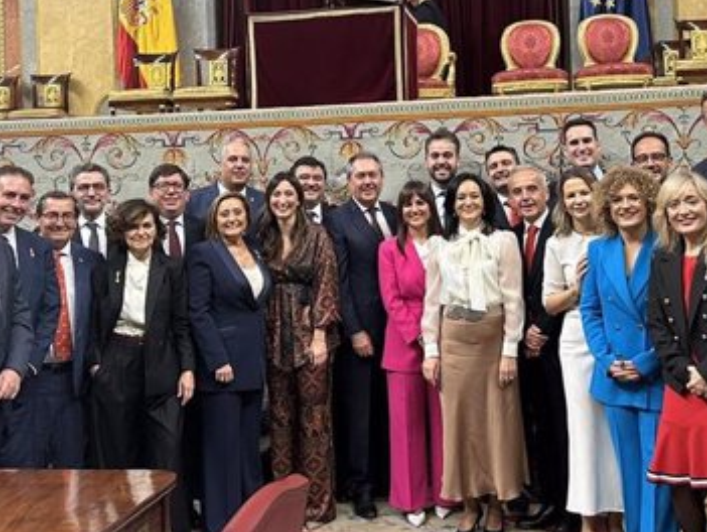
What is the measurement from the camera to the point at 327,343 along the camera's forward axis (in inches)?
173

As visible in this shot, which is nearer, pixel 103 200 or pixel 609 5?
pixel 103 200

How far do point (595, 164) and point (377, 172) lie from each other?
3.16 feet

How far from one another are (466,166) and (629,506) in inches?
90.4

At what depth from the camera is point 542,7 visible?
9129 mm

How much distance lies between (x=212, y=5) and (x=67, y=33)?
1.33 metres

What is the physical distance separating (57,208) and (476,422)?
1.74m

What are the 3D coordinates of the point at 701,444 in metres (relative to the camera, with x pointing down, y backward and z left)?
(0.52, -3.19, -1.02)

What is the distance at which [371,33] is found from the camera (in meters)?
6.14

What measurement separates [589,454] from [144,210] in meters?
1.82

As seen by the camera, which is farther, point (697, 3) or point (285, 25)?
point (697, 3)

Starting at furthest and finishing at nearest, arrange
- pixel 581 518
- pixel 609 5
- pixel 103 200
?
pixel 609 5, pixel 103 200, pixel 581 518

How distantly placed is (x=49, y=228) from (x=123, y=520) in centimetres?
204

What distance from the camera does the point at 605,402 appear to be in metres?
3.65

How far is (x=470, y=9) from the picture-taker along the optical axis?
30.7ft

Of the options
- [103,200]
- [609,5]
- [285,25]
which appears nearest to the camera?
[103,200]

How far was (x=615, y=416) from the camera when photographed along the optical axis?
12.0 ft

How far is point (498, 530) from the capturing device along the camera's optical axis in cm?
409

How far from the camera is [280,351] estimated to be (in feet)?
14.3

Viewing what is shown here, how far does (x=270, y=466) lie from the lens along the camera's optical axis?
458 centimetres

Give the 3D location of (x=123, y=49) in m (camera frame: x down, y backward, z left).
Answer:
(-1.79, -8.93, 1.90)

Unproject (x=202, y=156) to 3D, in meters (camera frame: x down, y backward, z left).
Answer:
(-0.59, -5.78, 0.80)

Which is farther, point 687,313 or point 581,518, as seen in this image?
point 581,518
